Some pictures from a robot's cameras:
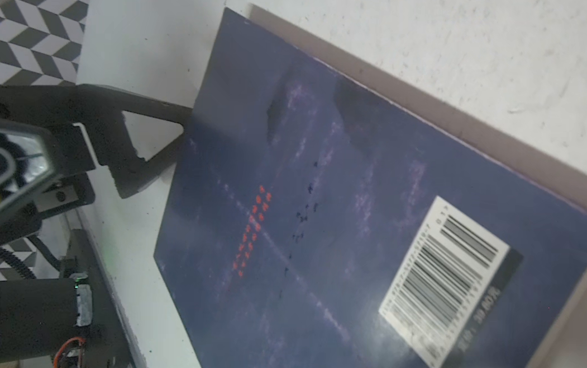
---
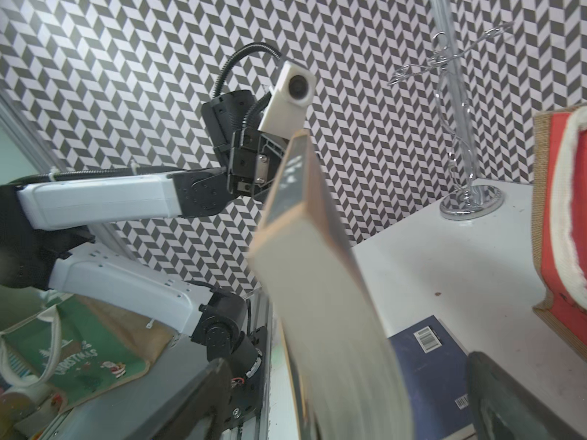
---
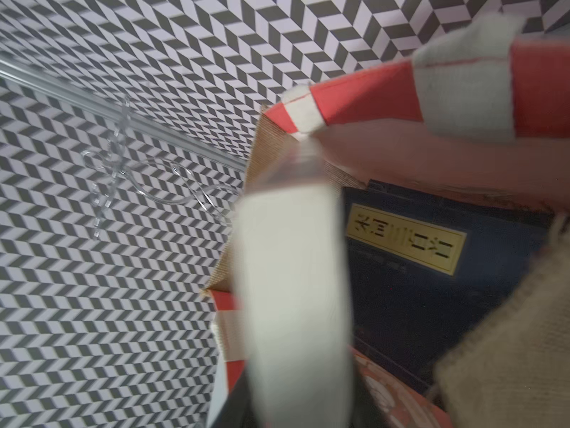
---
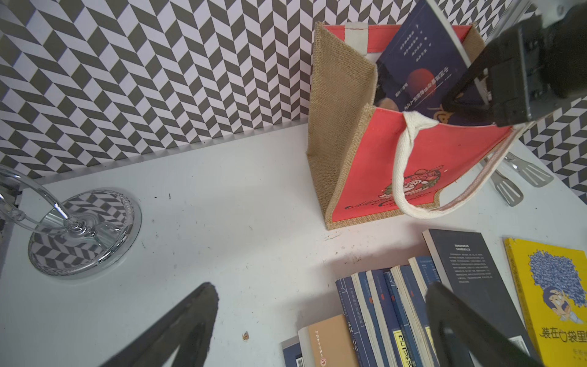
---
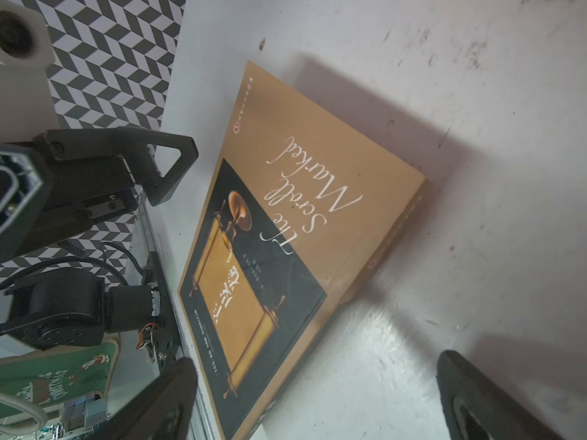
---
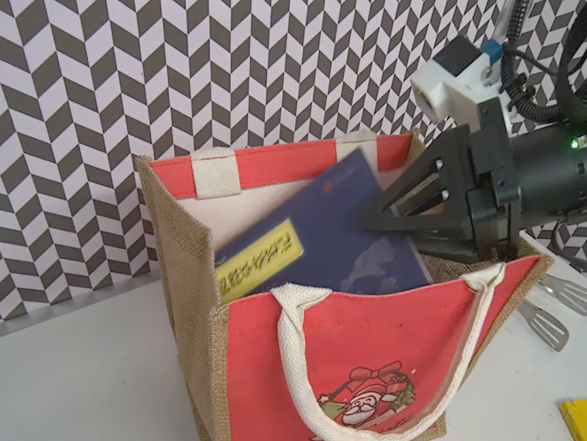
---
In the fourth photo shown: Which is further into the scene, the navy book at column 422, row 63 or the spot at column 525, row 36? the navy book at column 422, row 63
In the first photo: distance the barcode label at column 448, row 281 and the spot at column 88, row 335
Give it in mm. 347 mm
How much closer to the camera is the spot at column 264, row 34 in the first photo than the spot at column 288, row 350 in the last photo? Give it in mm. 74 mm
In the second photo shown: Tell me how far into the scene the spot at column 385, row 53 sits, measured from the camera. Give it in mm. 612 mm
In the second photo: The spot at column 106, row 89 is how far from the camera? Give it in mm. 586 mm
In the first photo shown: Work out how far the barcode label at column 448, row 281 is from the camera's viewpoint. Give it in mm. 95 mm
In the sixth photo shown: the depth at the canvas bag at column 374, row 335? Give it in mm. 283 mm
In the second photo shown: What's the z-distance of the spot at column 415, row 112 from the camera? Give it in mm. 652 mm
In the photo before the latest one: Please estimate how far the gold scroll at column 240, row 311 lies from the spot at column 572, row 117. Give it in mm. 173 mm
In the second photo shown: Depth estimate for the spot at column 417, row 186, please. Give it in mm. 701 mm
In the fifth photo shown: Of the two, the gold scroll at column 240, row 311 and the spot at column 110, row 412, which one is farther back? the gold scroll at column 240, row 311
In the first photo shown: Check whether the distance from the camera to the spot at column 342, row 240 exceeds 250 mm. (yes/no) no
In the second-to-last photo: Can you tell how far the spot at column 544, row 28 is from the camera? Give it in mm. 89 mm
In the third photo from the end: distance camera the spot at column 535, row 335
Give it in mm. 312 mm
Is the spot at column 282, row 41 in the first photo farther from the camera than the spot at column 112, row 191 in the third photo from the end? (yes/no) no
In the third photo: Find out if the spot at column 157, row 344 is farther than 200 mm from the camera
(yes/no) yes
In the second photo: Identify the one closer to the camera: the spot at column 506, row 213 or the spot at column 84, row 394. the spot at column 506, row 213
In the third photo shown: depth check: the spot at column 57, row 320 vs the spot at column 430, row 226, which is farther the spot at column 57, row 320
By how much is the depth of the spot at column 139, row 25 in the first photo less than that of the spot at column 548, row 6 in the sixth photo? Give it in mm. 379 mm
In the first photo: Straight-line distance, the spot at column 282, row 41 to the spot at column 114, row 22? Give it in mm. 321 mm
